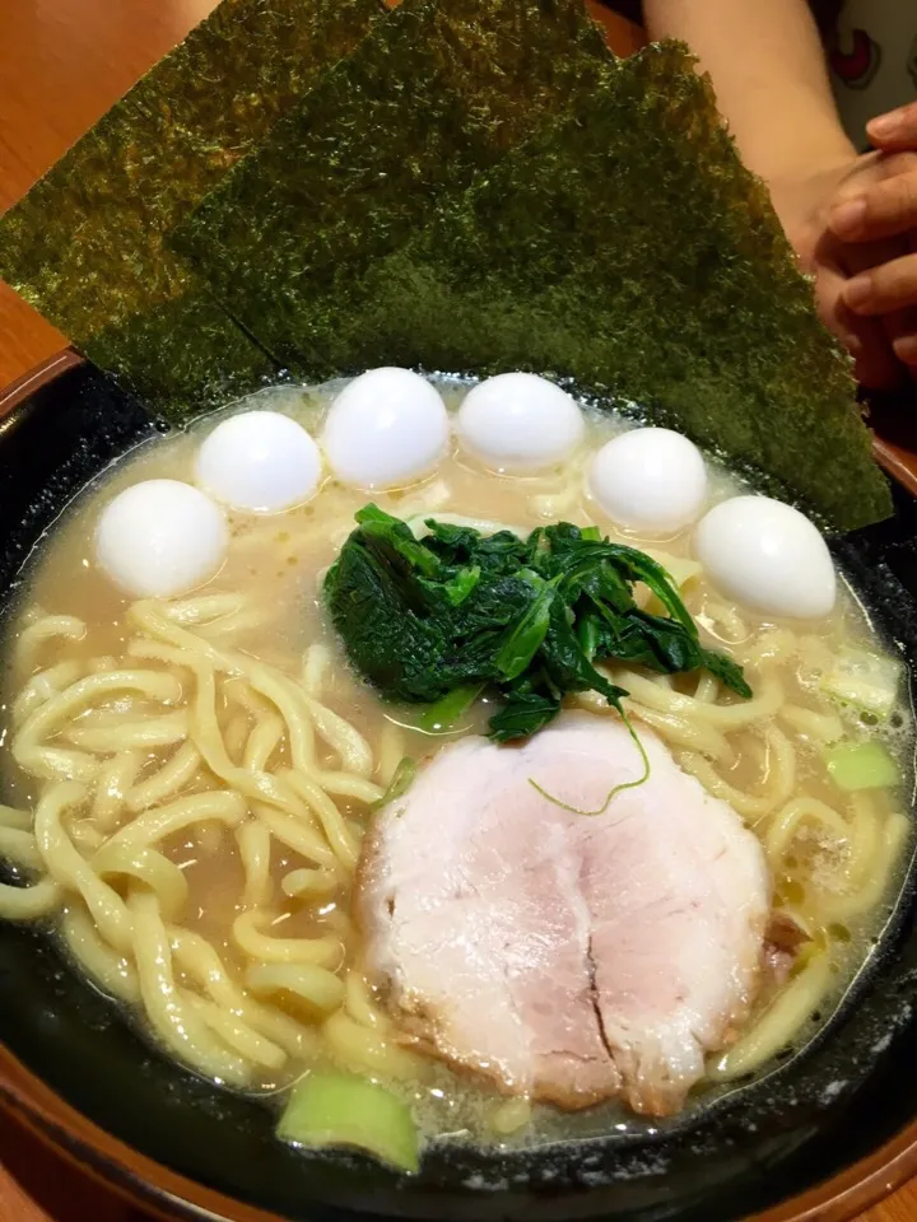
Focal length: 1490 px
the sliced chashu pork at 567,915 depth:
27.0 cm
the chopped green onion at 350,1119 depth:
24.4 cm
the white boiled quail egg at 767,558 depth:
32.1 cm
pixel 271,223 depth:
33.7 cm
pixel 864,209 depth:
36.0 cm
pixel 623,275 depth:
35.2 cm
